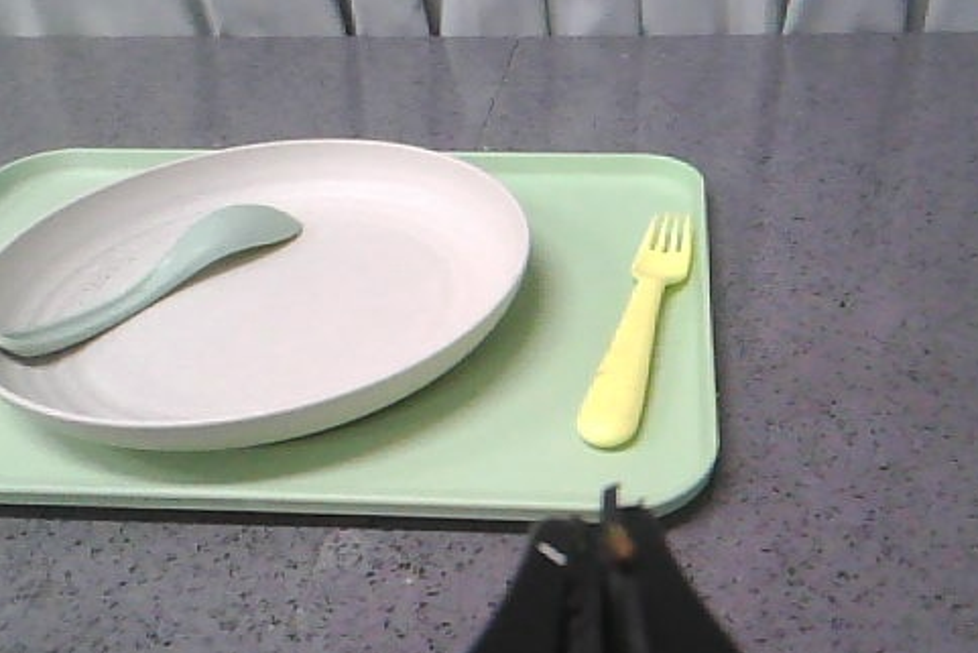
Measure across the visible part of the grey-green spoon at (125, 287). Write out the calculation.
Physical span: about 13.5 cm
Endpoints: (1, 350), (281, 210)
Span in the image = sqrt((281 - 1)^2 + (350 - 210)^2) = 313 px
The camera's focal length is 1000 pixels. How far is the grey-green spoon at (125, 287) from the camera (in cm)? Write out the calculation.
Depth = focal length * physical span / span in the image = 1000 * 13.5 / 313 = 43.1 cm
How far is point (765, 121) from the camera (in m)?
0.591
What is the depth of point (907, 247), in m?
0.465
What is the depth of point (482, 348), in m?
0.403
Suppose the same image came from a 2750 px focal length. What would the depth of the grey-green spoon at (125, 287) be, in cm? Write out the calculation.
Depth = focal length * physical span / span in the image = 2750 * 13.5 / 313 = 118.6 cm
